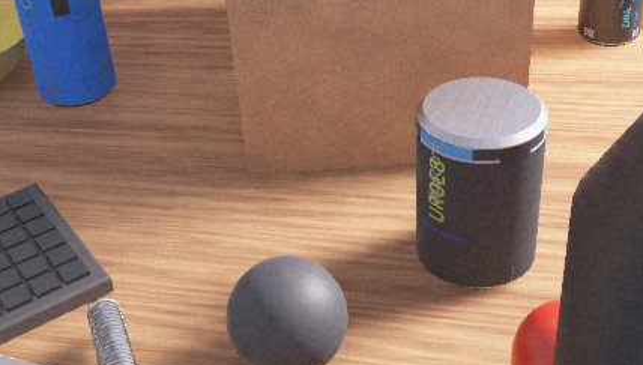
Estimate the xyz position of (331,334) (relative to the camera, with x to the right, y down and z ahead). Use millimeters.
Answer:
(5, 79, 485)

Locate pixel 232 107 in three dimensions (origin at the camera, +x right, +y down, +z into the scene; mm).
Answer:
(-73, -62, 752)

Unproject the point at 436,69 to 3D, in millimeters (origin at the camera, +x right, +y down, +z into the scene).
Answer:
(78, -77, 627)

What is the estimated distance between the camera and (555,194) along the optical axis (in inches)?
24.96

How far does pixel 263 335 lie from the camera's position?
476mm

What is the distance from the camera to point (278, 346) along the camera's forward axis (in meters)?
0.48

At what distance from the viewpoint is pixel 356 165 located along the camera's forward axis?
673 mm

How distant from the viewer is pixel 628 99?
0.72 m

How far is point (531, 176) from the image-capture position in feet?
1.71

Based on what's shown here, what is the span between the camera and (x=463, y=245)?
1.775ft

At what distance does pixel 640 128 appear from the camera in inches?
9.19

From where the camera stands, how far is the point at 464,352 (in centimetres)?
52.4
